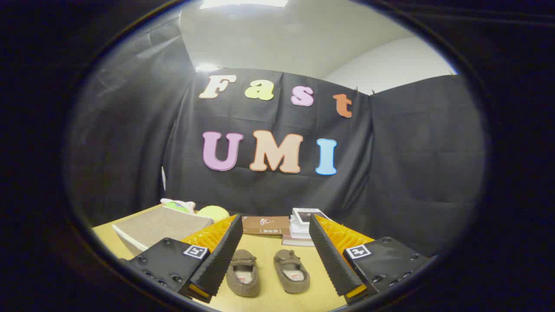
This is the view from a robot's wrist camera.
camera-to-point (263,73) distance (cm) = 102.8
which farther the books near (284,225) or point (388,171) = point (388,171)
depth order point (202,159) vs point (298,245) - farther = point (202,159)
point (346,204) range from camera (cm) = 108.3
